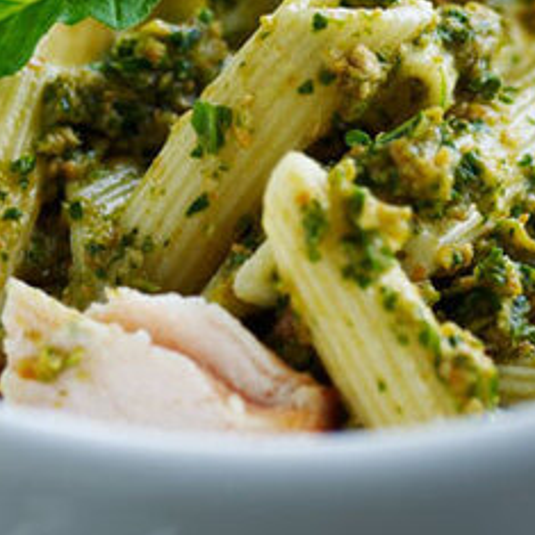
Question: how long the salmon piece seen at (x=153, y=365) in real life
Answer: 0.039 m

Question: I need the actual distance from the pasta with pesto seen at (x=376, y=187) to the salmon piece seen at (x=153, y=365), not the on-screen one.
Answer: 0.036 m

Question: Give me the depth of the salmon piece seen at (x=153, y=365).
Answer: 0.303 m

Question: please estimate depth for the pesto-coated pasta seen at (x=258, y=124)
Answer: 0.329 m

